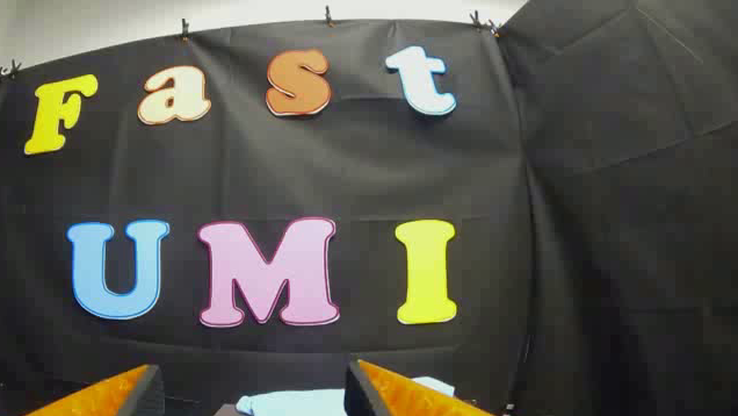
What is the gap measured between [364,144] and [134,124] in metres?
0.72

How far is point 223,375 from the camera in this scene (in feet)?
2.73

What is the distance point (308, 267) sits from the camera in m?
0.94

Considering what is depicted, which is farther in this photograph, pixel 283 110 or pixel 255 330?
pixel 283 110

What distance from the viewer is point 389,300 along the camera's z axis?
0.95 m

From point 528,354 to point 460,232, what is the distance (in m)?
0.47

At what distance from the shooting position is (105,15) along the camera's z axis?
1428 millimetres

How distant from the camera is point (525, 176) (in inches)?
44.64

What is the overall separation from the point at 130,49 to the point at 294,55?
0.62 meters

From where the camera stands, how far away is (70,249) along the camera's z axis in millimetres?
843

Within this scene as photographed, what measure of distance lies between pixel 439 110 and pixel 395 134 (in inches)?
7.36

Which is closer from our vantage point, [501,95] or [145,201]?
[145,201]

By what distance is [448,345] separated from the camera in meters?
0.94

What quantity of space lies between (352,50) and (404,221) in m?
0.68

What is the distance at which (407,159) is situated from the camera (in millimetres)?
1082

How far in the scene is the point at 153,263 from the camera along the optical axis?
0.88m

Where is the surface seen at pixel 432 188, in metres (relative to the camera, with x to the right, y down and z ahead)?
(0.181, -0.061, 1.066)

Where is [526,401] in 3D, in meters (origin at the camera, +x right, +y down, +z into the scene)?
(0.506, 0.612, 0.900)

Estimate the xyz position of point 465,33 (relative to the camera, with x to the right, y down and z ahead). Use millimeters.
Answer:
(424, -753, 1306)

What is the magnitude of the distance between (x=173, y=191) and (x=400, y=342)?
30.47 inches

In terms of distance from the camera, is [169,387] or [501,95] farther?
[501,95]
